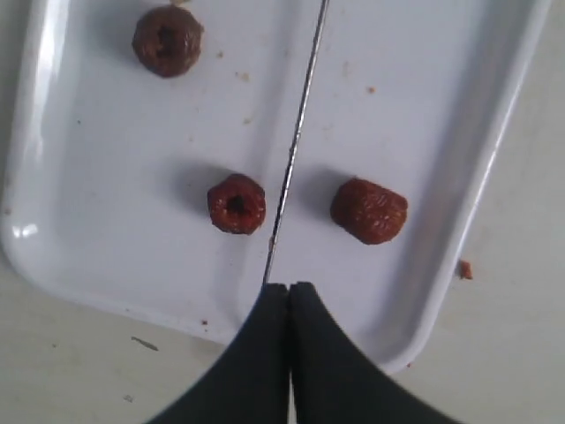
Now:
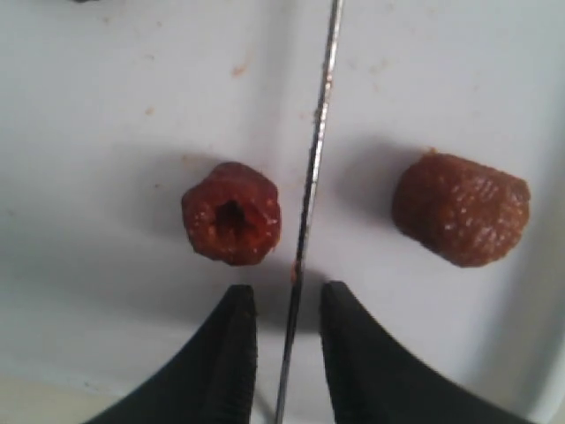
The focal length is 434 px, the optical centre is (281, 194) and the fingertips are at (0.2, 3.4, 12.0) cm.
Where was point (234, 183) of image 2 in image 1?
[241, 185]
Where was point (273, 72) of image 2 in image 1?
[266, 124]
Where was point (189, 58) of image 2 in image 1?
[218, 111]
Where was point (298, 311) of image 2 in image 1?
[272, 267]
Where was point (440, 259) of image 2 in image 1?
[355, 239]
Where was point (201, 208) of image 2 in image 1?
[220, 198]
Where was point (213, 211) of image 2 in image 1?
[226, 201]
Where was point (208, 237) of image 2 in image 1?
[223, 215]
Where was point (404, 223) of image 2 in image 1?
[336, 217]
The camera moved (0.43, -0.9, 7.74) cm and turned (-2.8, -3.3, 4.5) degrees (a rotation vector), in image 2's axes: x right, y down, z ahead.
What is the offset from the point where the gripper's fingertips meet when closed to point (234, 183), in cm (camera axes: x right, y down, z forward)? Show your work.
Same point in image 1: (241, 185)
Lens distortion: small
With the camera's turn undone = (241, 185) rotated by (2.8, 3.3, -4.5) degrees = (265, 166)
Disparity in x = 265 - 234 = 31 px
Pixels from centre = 265 - 281 = -16 px
Depth = (focal length · move right - pixels from centre · move ahead) / disparity = (434 · 0.43 - (-16) · 7.74) / 31 = (186.62 - (-123.84)) / 31 = 310.46 / 31 = 10.0 cm
Right of the camera = (x - centre x) · depth / focal length = (234 - 281) · 10.0 / 434 = -1.1 cm
Down from the camera = (y - centre y) · depth / focal length = (183 - 194) · 10.0 / 434 = -0.3 cm
From the fingertips = (right, down, depth) - fingertips = (-1.1, -0.3, 10.0) - (0.2, 3.4, 12.0) = (-1.3, -3.7, -2.0) cm
Between the fingers? no
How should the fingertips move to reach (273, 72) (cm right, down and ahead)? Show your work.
Same point in image 1: (266, 124)
Lens distortion: small
With the camera's turn undone = (266, 124) rotated by (2.8, 3.3, -4.5) degrees = (285, 103)
Disparity in y = 103 - 72 = 31 px
Pixels from centre = 103 - 194 = -91 px
Depth = (focal length · move down - pixels from centre · move ahead) / disparity = (434 · (-0.9) - (-91) · 7.74) / 31 = (-390.6 - (-704.34)) / 31 = 313.74 / 31 = 10.1 cm
Right of the camera = (x - centre x) · depth / focal length = (273 - 281) · 10.1 / 434 = -0.2 cm
Down from the camera = (y - centre y) · depth / focal length = (72 - 194) · 10.1 / 434 = -2.8 cm
From the fingertips = (right, down, depth) - fingertips = (-0.2, -2.8, 10.1) - (0.2, 3.4, 12.0) = (-0.4, -6.2, -1.9) cm
Between the fingers? no
